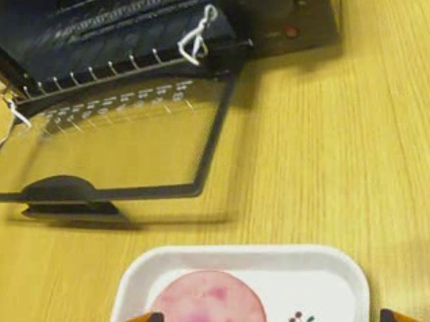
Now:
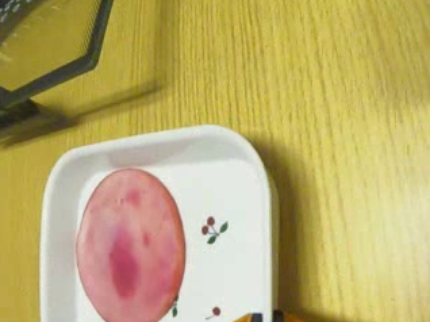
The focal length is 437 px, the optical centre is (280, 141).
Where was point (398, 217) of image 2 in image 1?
out of view
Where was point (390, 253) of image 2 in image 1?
out of view
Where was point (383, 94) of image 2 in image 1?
[416, 266]
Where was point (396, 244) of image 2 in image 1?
out of view
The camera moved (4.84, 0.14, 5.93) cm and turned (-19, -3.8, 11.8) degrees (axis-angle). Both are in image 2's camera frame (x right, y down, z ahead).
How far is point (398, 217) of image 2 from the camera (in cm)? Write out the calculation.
Match in image 1: out of view, so can't triangulate
Estimated depth ≈ 14.2 cm
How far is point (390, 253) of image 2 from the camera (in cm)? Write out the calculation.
Match in image 1: out of view, so can't triangulate
Estimated depth ≈ 14.1 cm
